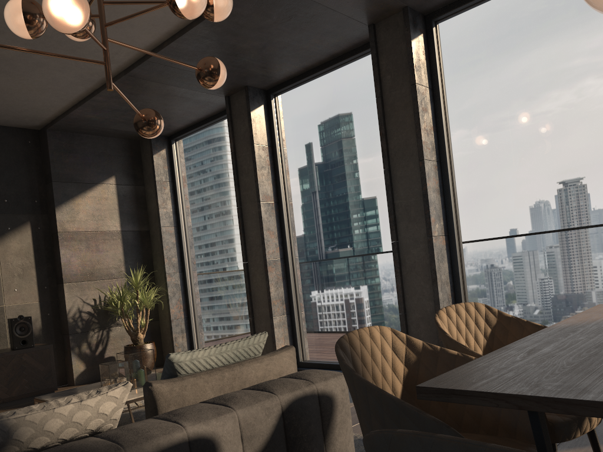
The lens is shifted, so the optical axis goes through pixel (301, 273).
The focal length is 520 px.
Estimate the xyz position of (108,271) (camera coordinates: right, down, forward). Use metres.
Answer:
(-2.40, -0.03, 6.47)

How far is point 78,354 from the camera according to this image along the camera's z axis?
613 centimetres

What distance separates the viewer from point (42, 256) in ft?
20.0

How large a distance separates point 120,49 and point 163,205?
2581mm

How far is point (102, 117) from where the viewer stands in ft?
19.2

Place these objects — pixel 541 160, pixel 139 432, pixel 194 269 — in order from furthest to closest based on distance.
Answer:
pixel 194 269, pixel 541 160, pixel 139 432

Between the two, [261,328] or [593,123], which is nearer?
[593,123]

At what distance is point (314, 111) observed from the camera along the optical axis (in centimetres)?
516

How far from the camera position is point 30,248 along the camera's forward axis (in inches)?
237

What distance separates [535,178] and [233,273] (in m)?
3.57

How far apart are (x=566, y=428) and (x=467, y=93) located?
3.08 meters

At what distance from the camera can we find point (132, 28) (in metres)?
4.03

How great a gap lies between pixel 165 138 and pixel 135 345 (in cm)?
272

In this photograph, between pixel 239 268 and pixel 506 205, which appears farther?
pixel 239 268

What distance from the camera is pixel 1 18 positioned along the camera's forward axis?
3690 mm

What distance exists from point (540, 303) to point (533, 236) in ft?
1.61

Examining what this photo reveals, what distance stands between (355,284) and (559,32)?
2.57m

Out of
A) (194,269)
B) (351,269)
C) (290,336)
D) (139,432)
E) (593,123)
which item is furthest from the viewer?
(194,269)

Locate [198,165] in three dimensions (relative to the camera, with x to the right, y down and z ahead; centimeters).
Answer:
(-129, -135, 652)

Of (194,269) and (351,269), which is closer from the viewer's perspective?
(351,269)

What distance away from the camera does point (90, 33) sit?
243 centimetres

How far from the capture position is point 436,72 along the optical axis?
420 cm

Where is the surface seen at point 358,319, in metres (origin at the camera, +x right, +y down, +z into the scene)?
(0.54, 0.44, 4.99)
